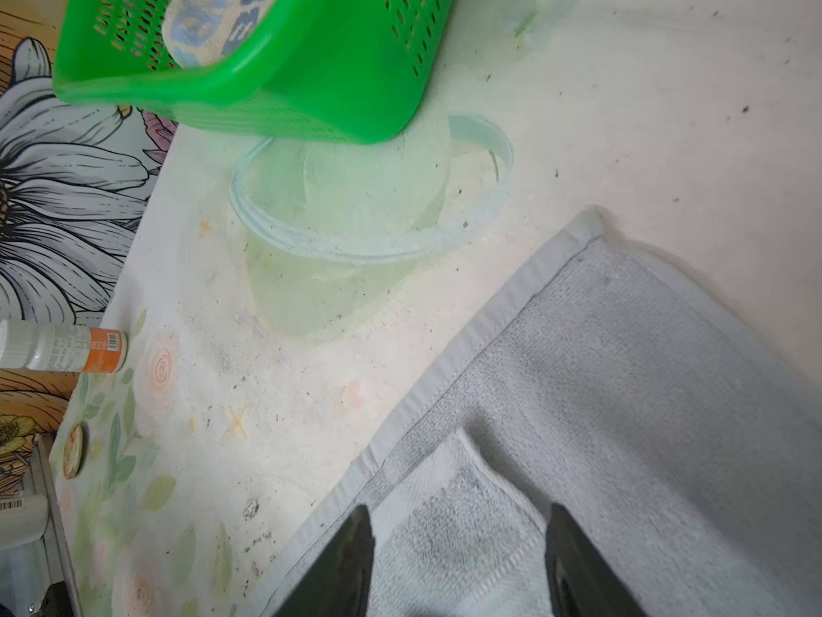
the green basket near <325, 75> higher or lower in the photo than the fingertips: Higher
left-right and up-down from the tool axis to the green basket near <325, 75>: Left 6 centimeters; up 11 centimeters
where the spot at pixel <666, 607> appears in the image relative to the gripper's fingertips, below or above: Below
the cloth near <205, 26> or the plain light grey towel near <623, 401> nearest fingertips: The plain light grey towel
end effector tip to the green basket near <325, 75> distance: 18 centimeters
